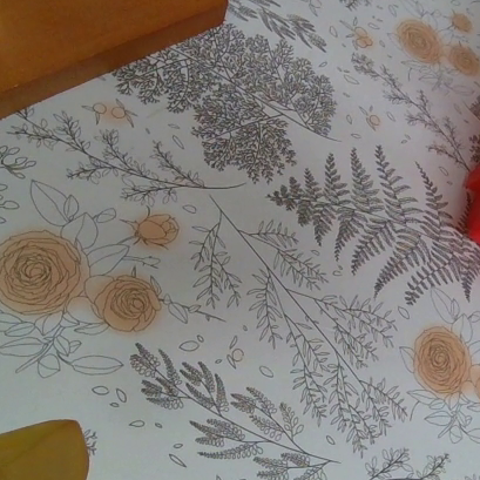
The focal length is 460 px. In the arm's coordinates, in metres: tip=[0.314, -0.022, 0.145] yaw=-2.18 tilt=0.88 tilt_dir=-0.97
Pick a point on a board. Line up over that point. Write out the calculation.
Board: pixel (54, 36)
Where the gripper would land: (198, 441)
Error right in the picture ≈ -0.087 m
Error up in the picture ≈ 0.184 m
Picture right, in the arm's axes = (cos(yaw), sin(yaw)) = (cos(-2.18), sin(-2.18)) = (-0.572, -0.820)
Picture up, in the arm's axes = (-sin(yaw), cos(yaw)) = (0.820, -0.572)
Move = error right * picture right + error up * picture up = -0.087 * (-0.572, -0.820) + 0.184 * (0.820, -0.572) = (0.201, -0.034) m
New position = tip + move = (0.314, -0.022) + (0.201, -0.034) = (0.515, -0.056) m
Distance to move = sqrt(0.201^2 + (-0.034)^2) = 0.204 m
Already lined up (within 0.02 m)? 0.204 >= 0.02, so no
